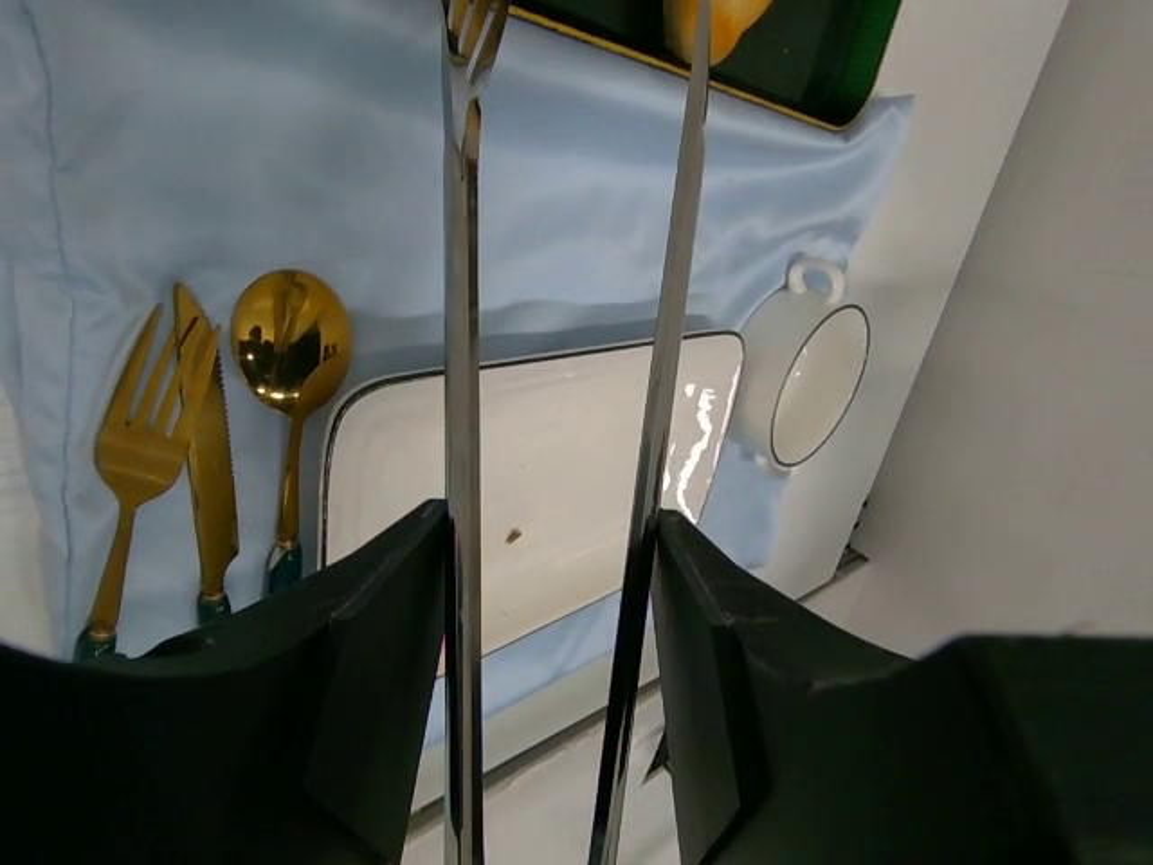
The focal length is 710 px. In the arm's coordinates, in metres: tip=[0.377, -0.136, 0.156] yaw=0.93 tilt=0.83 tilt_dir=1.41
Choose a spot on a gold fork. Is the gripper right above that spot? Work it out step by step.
Gold fork: at (141, 458)
Going straight down, the gripper lands at: (276, 339)
Gap right in the image: about -0.049 m
Gap up in the image: about -0.023 m
Image right, in the arm's axes = (cos(yaw), sin(yaw)) = (cos(0.93), sin(0.93)) = (0.598, 0.802)
Image up, in the arm's axes = (-sin(yaw), cos(yaw)) = (-0.802, 0.598)
Move = gap right * image right + gap up * image up = -0.049 * (0.598, 0.802) + (-0.023) * (-0.802, 0.598) = (-0.011, -0.053) m
Target = tip + move = (0.377, -0.136) + (-0.011, -0.053) = (0.366, -0.189) m
Distance to move = sqrt((-0.011)^2 + (-0.053)^2) = 0.054 m
Lined up (within 0.02 m)? 0.054 >= 0.02, so no
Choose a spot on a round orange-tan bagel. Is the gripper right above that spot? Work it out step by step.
Round orange-tan bagel: at (678, 36)
Going straight down, the gripper lands at: (276, 339)
Gap right in the image: about 0.181 m
Gap up in the image: about 0.087 m
Image right, in the arm's axes = (cos(yaw), sin(yaw)) = (cos(0.93), sin(0.93)) = (0.598, 0.802)
Image up, in the arm's axes = (-sin(yaw), cos(yaw)) = (-0.802, 0.598)
Move = gap right * image right + gap up * image up = 0.181 * (0.598, 0.802) + 0.087 * (-0.802, 0.598) = (0.038, 0.197) m
Target = tip + move = (0.377, -0.136) + (0.038, 0.197) = (0.415, 0.061) m
Distance to move = sqrt(0.038^2 + 0.197^2) = 0.201 m
Lined up (within 0.02 m)? 0.201 >= 0.02, so no
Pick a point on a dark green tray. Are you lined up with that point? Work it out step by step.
Dark green tray: at (806, 62)
Going straight down, the gripper lands at: (276, 339)
Gap right in the image: about 0.303 m
Gap up in the image: about 0.074 m
Image right, in the arm's axes = (cos(yaw), sin(yaw)) = (cos(0.93), sin(0.93)) = (0.598, 0.802)
Image up, in the arm's axes = (-sin(yaw), cos(yaw)) = (-0.802, 0.598)
Move = gap right * image right + gap up * image up = 0.303 * (0.598, 0.802) + 0.074 * (-0.802, 0.598) = (0.122, 0.287) m
Target = tip + move = (0.377, -0.136) + (0.122, 0.287) = (0.499, 0.151) m
Distance to move = sqrt(0.122^2 + 0.287^2) = 0.312 m
Lined up (within 0.02 m)? 0.312 >= 0.02, so no
